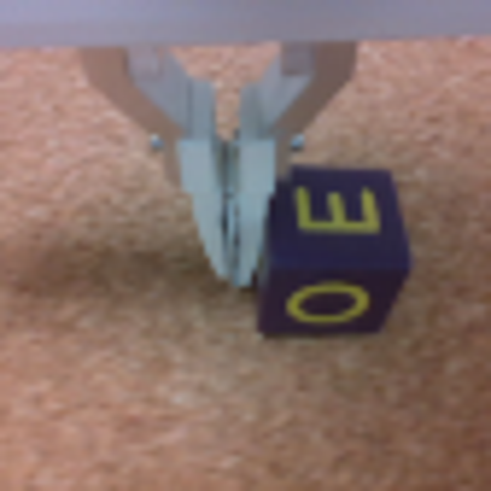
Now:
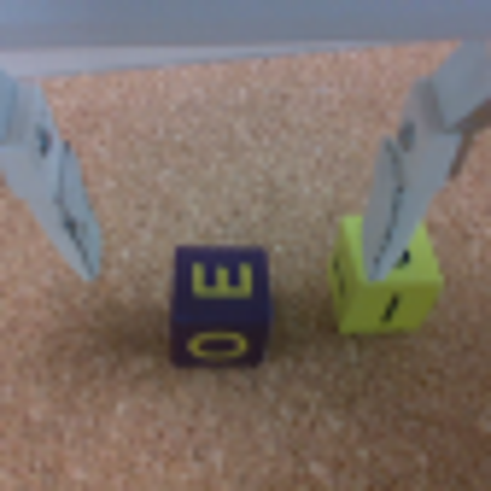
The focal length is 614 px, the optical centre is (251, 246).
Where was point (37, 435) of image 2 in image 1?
[354, 387]
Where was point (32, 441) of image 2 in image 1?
[348, 393]
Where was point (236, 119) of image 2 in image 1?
out of view
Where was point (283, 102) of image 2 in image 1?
out of view
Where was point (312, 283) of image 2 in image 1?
out of view
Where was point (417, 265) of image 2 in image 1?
out of view
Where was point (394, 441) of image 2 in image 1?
out of view
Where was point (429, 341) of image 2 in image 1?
out of view
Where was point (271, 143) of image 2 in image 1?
out of view
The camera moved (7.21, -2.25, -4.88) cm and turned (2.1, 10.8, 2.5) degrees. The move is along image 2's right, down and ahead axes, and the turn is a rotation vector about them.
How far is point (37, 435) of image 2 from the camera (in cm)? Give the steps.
Match in image 1: (354, 387)
Lens distortion: small
Without the rotation = (354, 387) rotated by (-2.1, -10.8, -2.5) degrees = (244, 407)
Disparity in x = 244 - 37 = 207 px
Pixels from centre = 244 - 251 = -7 px
Depth = (focal length * move right - pixels from centre * move ahead) / disparity = (614 * 7.21 - (-7) * (-4.88)) / 207 = (4426.94 - 34.16) / 207 = 4392.78 / 207 = 21.2 cm
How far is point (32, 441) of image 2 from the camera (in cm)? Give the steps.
Match in image 1: (348, 393)
Lens distortion: small
Without the rotation = (348, 393) rotated by (-2.1, -10.8, -2.5) degrees = (239, 413)
Disparity in x = 239 - 32 = 207 px
Pixels from centre = 239 - 251 = -12 px
Depth = (focal length * move right - pixels from centre * move ahead) / disparity = (614 * 7.21 - (-12) * (-4.88)) / 207 = (4426.94 - 58.56) / 207 = 4368.38 / 207 = 21.1 cm
